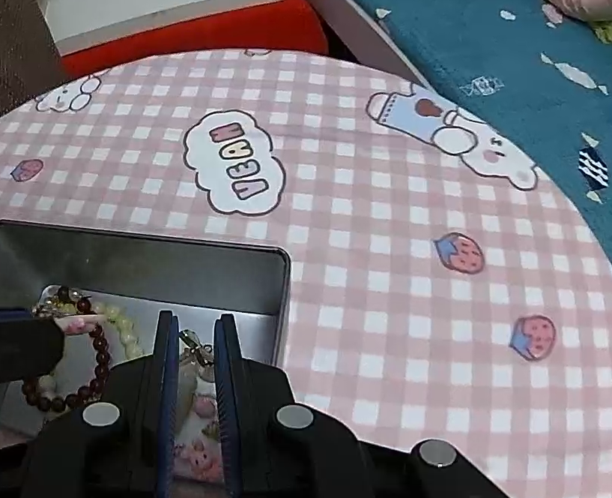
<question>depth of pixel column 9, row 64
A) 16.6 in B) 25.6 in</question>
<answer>B)</answer>
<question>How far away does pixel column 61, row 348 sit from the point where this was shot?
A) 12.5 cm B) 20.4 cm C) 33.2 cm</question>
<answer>A)</answer>
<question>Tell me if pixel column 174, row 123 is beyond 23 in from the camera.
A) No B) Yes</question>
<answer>A)</answer>
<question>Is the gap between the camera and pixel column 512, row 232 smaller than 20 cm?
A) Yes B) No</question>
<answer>B)</answer>
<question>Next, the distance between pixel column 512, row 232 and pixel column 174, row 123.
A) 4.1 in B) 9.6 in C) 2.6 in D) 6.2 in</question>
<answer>B)</answer>
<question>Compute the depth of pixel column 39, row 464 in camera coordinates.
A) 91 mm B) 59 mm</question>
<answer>B)</answer>
